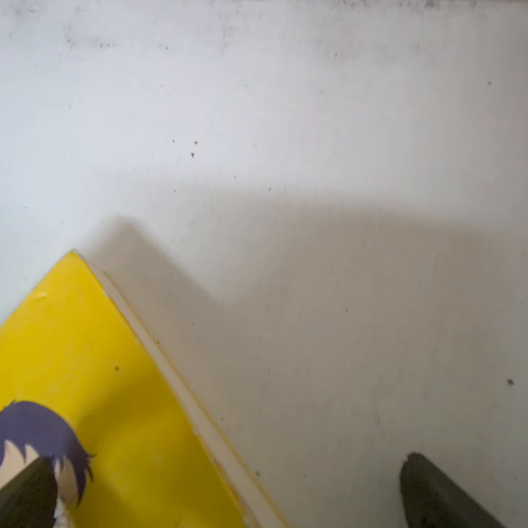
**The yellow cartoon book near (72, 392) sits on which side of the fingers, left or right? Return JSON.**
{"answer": "left"}

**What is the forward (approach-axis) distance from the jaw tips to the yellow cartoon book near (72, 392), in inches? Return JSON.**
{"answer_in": 0.7}

